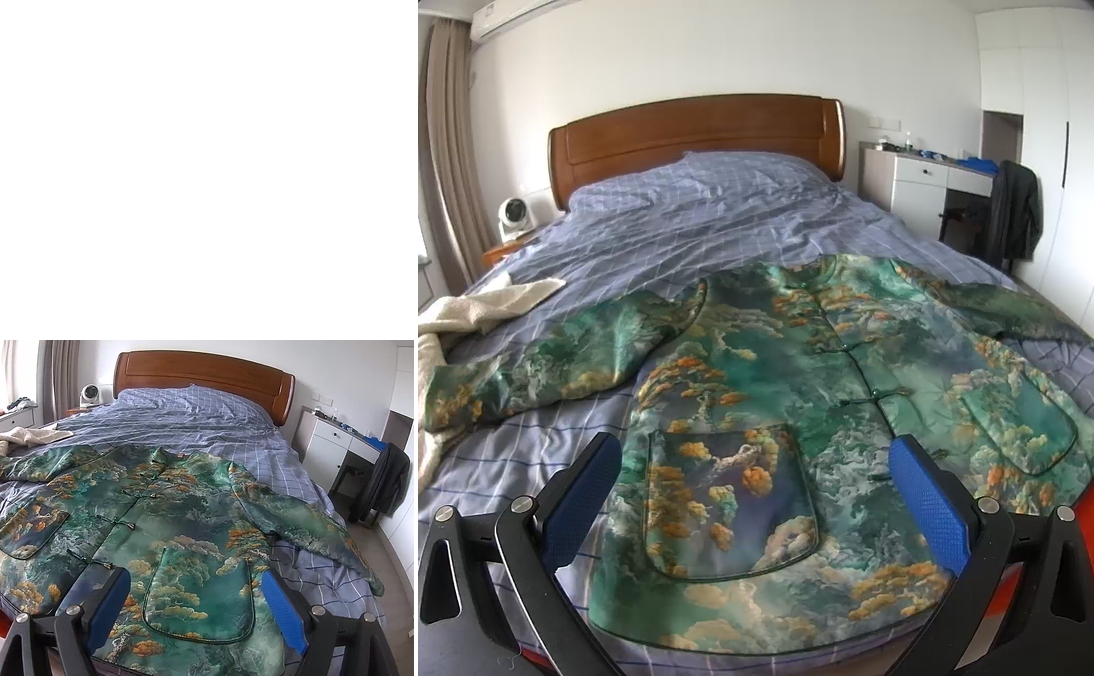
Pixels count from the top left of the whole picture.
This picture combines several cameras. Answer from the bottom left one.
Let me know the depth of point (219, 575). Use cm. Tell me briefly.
Roughly 28.0 cm from the viewpoint.
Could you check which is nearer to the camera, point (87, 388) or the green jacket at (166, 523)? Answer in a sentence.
The green jacket at (166, 523) is closer.
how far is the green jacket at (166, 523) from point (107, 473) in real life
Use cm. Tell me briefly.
Straight line: 25.4 cm.
